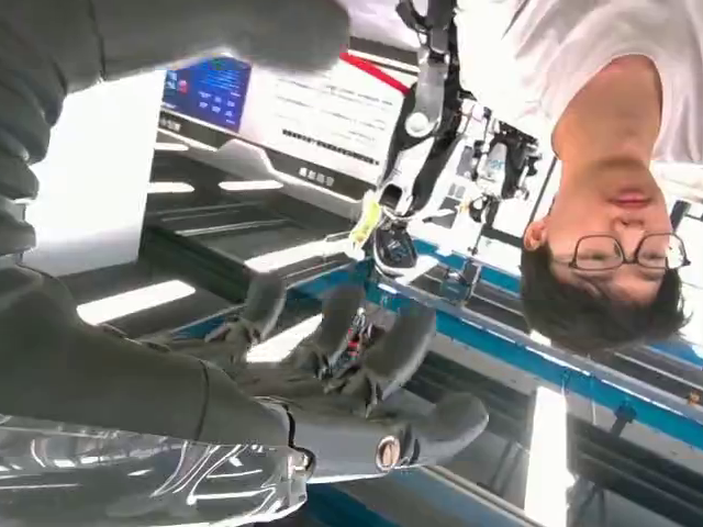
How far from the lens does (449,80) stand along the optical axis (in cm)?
172.5

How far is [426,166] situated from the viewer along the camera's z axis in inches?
72.00

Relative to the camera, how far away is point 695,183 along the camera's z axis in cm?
245.4

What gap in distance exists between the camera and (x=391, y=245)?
7.059 feet
